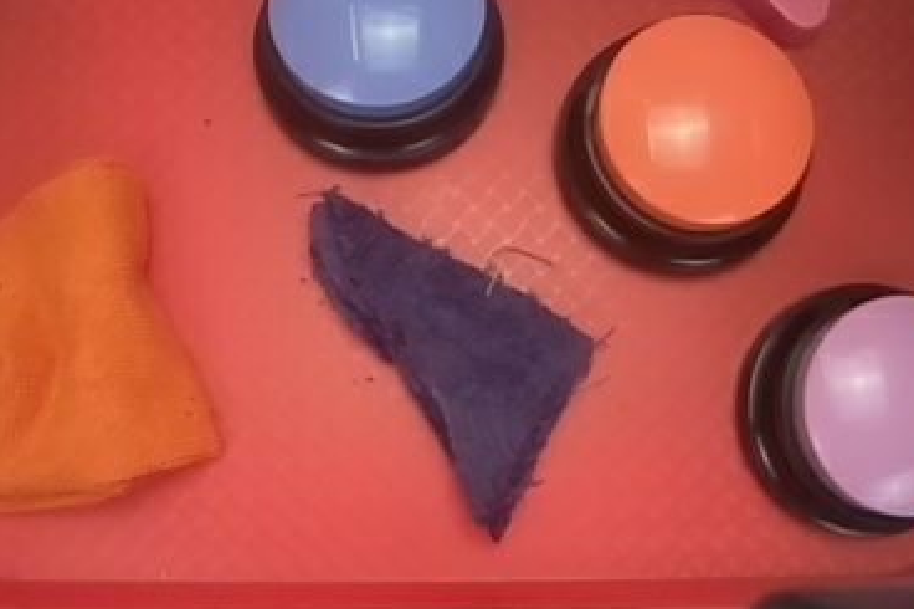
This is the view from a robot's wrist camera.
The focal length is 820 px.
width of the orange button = 72 millimetres
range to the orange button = 258 millimetres
